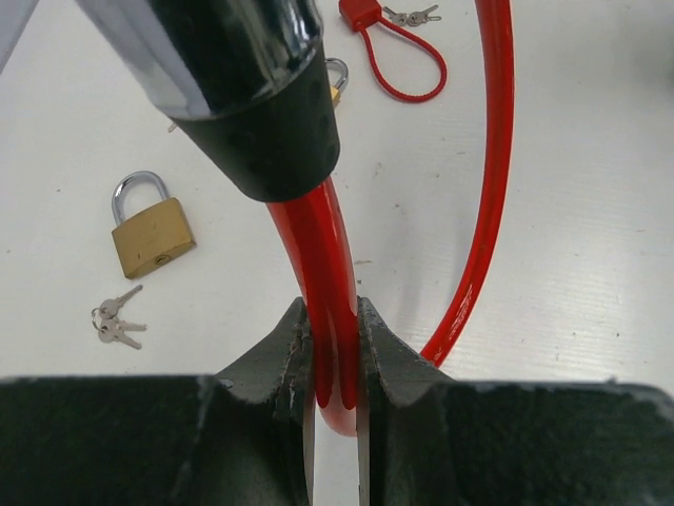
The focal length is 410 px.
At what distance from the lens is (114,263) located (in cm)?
37.7

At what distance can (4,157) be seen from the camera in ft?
1.442

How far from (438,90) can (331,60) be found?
0.111 m

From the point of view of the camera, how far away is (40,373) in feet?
1.168

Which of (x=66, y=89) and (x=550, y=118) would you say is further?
(x=66, y=89)

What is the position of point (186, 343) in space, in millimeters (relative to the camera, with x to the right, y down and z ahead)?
(-125, 71, 343)

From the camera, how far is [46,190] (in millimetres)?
416

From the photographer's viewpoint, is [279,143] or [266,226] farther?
[266,226]

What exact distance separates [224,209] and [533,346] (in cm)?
27.8

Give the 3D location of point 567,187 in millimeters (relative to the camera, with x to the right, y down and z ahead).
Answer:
(185, -56, 330)

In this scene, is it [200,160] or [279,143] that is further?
[200,160]

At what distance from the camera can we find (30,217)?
0.409 meters

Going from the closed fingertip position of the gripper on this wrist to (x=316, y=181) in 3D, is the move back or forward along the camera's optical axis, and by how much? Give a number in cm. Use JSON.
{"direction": "back", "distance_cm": 7.2}

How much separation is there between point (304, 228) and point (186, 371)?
0.293 m

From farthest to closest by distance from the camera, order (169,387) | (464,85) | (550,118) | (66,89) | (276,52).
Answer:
(66,89), (464,85), (550,118), (276,52), (169,387)

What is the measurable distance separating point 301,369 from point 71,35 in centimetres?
57.1

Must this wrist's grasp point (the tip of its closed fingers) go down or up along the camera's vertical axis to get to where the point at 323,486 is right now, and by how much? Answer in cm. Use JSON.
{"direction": "down", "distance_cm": 14.6}

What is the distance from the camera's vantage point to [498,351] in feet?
0.989

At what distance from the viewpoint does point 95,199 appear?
0.403 metres

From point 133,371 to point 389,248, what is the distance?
0.237 metres

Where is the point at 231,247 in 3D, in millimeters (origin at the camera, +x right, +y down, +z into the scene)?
(-93, -9, 363)

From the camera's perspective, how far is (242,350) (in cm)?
33.3

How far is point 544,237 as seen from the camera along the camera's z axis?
321mm

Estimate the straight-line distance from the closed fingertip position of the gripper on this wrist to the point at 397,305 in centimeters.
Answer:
18.2

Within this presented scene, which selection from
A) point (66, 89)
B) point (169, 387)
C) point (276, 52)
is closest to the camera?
point (169, 387)

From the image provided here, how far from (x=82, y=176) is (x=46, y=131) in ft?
0.272

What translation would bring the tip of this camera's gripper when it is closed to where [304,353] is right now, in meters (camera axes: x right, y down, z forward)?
(-0.008, 0.006, -0.046)
